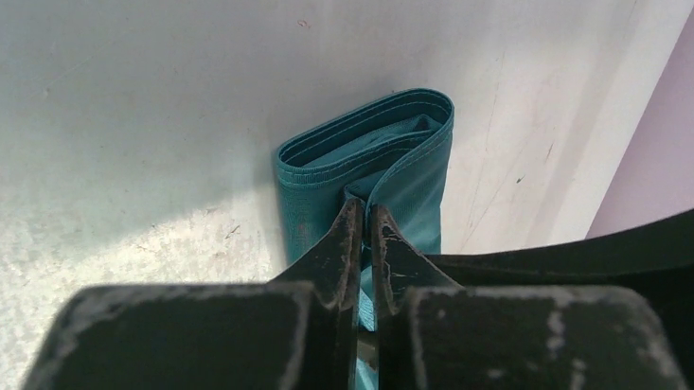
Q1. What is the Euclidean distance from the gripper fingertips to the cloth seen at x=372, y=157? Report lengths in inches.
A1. 0.8 in

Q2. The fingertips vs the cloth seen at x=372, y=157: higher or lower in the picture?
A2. lower

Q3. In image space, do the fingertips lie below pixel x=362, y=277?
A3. no

